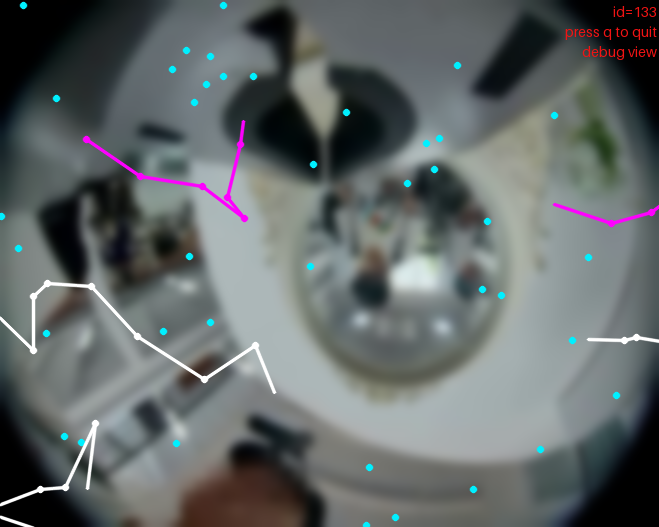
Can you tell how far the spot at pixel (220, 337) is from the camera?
235.7 cm
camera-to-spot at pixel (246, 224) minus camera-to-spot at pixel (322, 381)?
-10.7 cm
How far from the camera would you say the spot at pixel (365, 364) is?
43.1 cm
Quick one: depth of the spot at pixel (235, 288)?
60.3 cm
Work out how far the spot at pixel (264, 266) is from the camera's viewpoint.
44.2 cm
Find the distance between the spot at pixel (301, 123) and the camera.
7.7 cm
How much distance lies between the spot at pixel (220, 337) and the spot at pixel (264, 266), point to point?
296.4 cm
